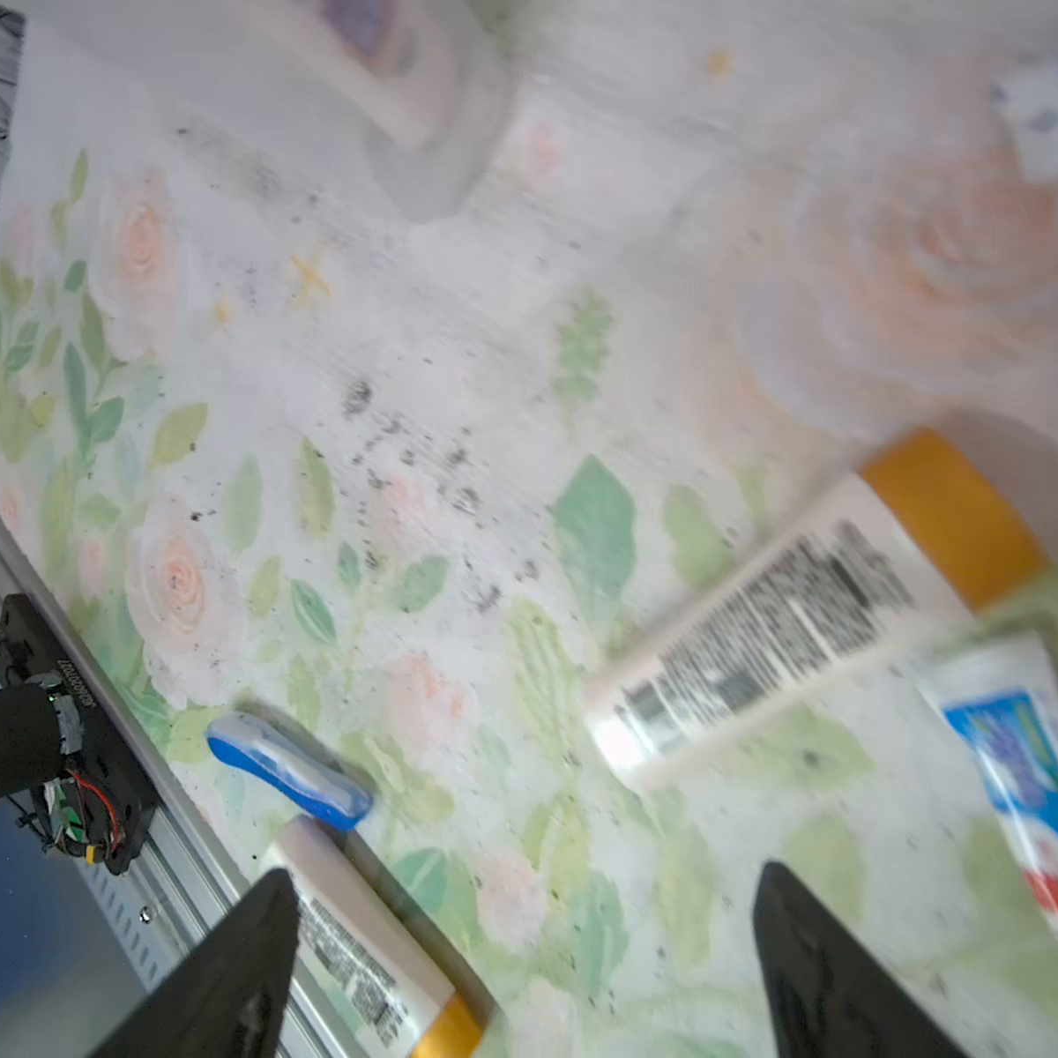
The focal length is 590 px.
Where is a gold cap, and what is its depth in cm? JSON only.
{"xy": [958, 519], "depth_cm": 13.7}
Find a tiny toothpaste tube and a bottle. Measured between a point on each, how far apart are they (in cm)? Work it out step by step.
Tiny toothpaste tube: pixel (994, 692), depth: about 15.1 cm
Bottle: pixel (912, 545), depth: about 14.1 cm
Offset in the image plane: about 4.4 cm
Depth offset = 15.1 - 14.1 = 1.0 cm
Straight-line distance = sqrt(offset in the image plane^2 + depth offset^2) = sqrt(4.4^2 + 1.0^2) = 4.5 cm
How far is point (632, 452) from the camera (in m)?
0.199
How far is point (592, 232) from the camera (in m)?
0.200
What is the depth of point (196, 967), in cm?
7.3
